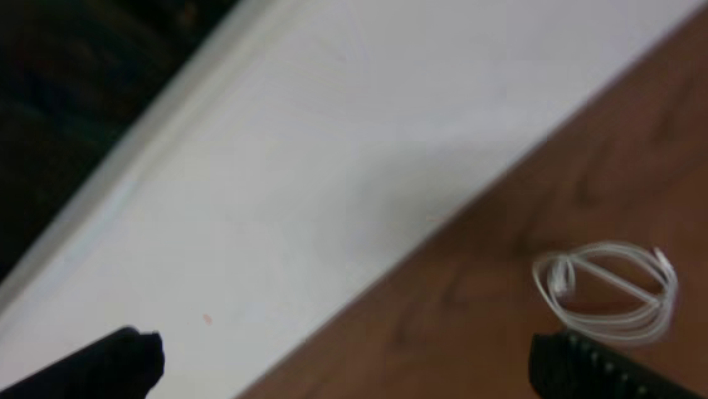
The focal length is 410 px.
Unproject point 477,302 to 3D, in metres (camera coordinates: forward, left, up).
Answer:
(0.504, -0.152, -0.128)

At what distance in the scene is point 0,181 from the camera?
1122 millimetres

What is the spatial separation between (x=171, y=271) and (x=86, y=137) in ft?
3.240

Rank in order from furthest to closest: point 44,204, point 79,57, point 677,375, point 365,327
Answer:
point 79,57 > point 44,204 > point 365,327 > point 677,375

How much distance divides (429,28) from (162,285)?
41.5 cm

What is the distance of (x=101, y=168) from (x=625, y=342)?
1.837ft

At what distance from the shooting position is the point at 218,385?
0.647m

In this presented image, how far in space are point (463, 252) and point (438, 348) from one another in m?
0.129

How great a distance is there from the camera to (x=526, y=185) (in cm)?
53.9

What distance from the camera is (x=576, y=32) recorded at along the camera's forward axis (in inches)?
18.40

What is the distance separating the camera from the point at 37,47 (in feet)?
4.319

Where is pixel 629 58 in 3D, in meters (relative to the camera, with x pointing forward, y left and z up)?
(0.520, -0.349, 0.178)

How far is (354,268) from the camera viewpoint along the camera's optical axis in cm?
58.5

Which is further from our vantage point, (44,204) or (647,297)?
(44,204)

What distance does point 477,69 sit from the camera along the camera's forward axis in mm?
453

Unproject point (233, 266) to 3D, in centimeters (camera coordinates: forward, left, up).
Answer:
(50.4, 15.0, -8.3)

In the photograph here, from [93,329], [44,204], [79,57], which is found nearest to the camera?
[93,329]

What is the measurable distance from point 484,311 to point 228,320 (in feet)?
1.119

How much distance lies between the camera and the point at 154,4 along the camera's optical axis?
2066mm

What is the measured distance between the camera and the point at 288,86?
392 mm

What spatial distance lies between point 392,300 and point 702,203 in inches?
14.51

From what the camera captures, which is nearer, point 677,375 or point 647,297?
point 677,375
